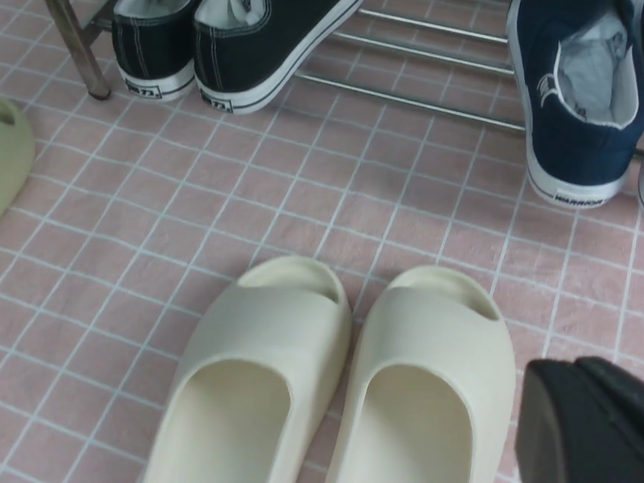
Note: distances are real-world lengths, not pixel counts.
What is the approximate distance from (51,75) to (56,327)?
311 millimetres

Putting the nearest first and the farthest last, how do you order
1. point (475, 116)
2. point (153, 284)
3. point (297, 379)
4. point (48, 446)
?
1. point (297, 379)
2. point (48, 446)
3. point (153, 284)
4. point (475, 116)

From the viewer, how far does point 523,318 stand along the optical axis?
53.3cm

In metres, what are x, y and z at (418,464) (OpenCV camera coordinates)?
(0.064, 0.149, 0.454)

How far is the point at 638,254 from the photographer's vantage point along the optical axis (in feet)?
1.84

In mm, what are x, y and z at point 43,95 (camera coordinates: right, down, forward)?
(-291, -153, 704)

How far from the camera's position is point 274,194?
24.28 inches

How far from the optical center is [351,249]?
0.58 meters

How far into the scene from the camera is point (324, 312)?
0.48 metres

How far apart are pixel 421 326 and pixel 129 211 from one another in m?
0.30

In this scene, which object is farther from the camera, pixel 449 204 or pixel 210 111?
pixel 210 111

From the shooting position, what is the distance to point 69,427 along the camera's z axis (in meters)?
0.50

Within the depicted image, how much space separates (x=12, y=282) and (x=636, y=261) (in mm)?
519

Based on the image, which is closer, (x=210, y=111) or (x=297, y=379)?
(x=297, y=379)

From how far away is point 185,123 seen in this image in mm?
673

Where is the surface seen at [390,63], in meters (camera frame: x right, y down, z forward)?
(0.070, -0.184, 0.708)

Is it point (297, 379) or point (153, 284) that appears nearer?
point (297, 379)

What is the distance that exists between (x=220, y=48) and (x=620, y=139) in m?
0.29

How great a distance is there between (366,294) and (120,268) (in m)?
0.21

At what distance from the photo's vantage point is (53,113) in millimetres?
689

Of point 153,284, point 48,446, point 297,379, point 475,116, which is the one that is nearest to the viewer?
point 297,379

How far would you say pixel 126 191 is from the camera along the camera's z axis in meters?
0.63

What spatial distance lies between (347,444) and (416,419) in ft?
0.20
